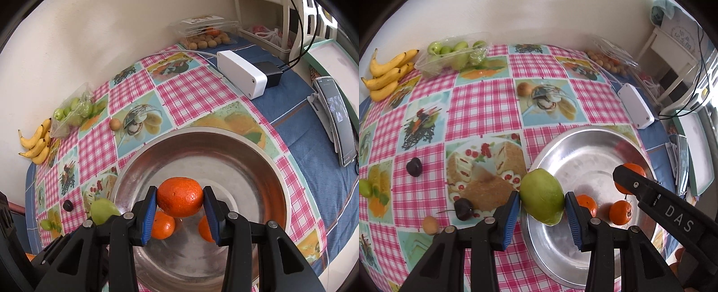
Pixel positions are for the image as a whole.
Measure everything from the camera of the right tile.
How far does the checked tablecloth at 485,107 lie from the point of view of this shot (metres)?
0.204 metres
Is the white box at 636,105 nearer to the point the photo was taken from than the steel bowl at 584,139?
no
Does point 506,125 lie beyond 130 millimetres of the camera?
yes
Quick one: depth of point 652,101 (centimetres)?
35.8 centimetres
